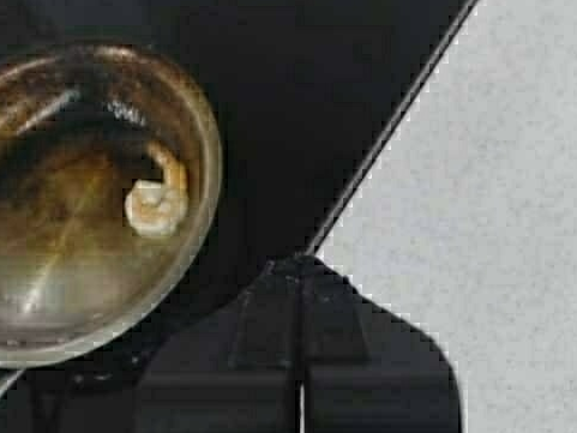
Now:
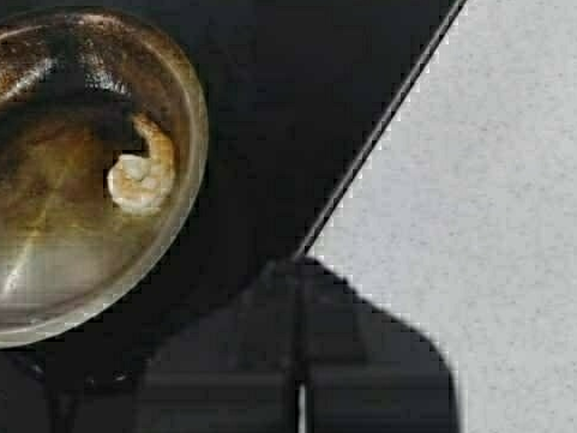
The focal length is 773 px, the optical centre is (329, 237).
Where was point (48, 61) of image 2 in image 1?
[66, 92]
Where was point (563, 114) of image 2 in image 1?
[563, 133]
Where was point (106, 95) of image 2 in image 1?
[122, 123]
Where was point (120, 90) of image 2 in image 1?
[135, 119]
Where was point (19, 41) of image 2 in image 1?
[37, 72]
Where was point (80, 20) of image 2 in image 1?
[95, 53]
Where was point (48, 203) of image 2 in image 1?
[68, 228]
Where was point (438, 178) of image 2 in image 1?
[439, 197]
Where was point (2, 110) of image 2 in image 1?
[22, 139]
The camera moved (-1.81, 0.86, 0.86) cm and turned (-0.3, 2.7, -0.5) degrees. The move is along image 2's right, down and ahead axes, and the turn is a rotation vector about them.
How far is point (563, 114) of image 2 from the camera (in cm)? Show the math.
In image 1: (563, 133)
Lens distortion: small
Corrected for the turn = (563, 133) rotated by (0.3, -2.7, 0.5) degrees = (525, 132)
Parallax in x = 525 - 563 = -38 px
Pixels from centre = 525 - 329 = 196 px
Depth = (focal length × move right - pixels from centre × move ahead) / parallax = (773 × (-1.81) - 196 × 0.86) / (-38) = (-1399.13 - 168.56) / (-38) = -1567.69 / (-38) = 41.3 cm
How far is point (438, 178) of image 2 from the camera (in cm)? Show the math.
In image 1: (439, 197)
Lens distortion: small
Corrected for the turn = (439, 197) rotated by (0.3, -2.7, 0.5) degrees = (402, 194)
Parallax in x = 402 - 438 = -36 px
Pixels from centre = 402 - 329 = 73 px
Depth = (focal length × move right - pixels from centre × move ahead) / parallax = (773 × (-1.81) - 73 × 0.86) / (-36) = (-1399.13 - 62.78) / (-36) = -1461.91 / (-36) = 40.6 cm
